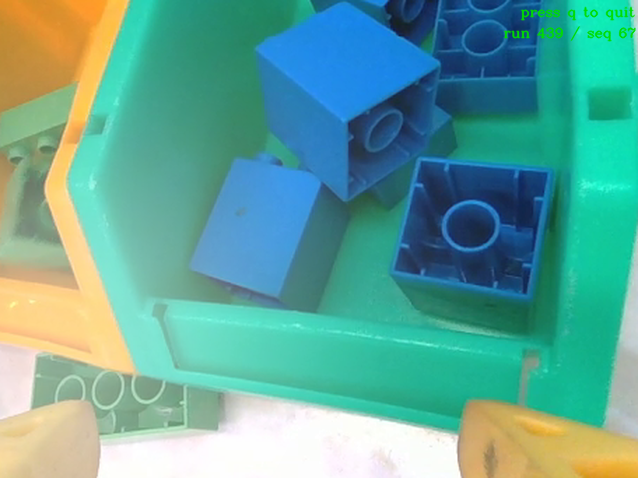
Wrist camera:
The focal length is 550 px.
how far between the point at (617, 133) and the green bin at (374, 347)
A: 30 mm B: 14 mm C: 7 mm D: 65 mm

D

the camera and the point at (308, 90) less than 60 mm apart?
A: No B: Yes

A

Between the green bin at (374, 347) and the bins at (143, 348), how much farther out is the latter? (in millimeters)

24 mm

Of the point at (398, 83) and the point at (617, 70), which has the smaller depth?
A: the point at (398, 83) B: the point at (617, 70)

B

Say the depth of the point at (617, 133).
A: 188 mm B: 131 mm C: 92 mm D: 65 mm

C

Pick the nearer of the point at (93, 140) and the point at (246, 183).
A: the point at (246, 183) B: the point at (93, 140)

B

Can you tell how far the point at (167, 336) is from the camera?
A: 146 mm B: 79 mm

A

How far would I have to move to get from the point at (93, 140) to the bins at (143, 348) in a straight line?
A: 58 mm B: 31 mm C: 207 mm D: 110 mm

A

